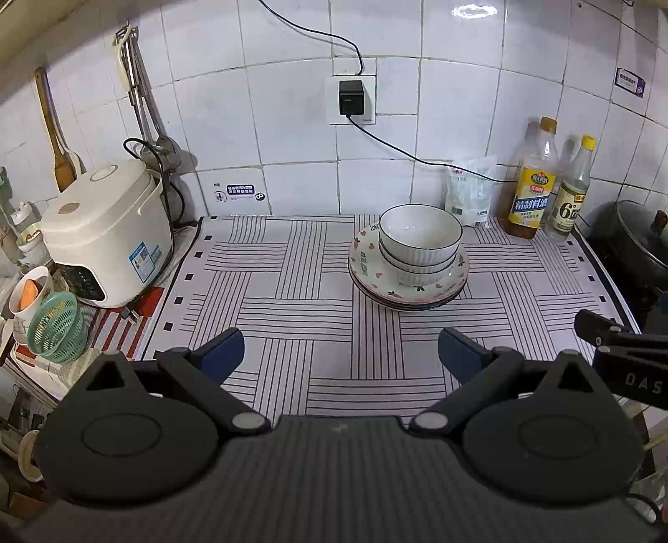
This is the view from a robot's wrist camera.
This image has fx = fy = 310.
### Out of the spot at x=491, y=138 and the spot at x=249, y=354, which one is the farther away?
spot at x=491, y=138

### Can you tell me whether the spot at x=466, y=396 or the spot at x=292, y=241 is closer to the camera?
spot at x=466, y=396

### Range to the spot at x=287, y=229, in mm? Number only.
622

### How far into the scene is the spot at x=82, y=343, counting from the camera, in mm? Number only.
425

